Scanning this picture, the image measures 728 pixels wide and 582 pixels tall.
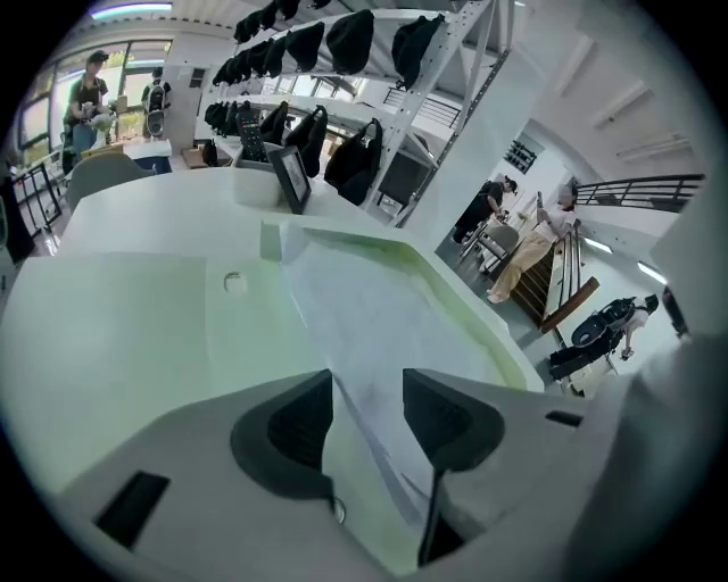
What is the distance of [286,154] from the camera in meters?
0.229

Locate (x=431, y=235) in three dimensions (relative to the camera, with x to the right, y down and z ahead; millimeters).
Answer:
(357, -286, 887)

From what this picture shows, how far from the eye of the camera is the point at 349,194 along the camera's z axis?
1.535 feet

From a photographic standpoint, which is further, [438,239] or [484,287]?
[484,287]

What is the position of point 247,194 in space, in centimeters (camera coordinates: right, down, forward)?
(-19.3, -15.2, 22.7)

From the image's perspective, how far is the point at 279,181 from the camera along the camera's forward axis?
0.234 m

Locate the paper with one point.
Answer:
(365, 306)

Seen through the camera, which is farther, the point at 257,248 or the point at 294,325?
the point at 257,248

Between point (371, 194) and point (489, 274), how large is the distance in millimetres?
2683

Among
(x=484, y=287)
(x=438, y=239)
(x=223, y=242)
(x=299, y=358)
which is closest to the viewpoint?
(x=299, y=358)

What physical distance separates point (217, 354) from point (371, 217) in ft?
1.375

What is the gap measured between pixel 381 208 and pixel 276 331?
3.796 feet

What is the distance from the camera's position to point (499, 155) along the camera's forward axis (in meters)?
0.544

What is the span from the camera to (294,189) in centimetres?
25.0

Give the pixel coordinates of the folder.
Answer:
(158, 340)

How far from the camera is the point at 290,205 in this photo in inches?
10.04

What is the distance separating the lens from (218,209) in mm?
204

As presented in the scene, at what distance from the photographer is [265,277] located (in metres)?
0.158

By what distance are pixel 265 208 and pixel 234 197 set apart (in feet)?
0.184
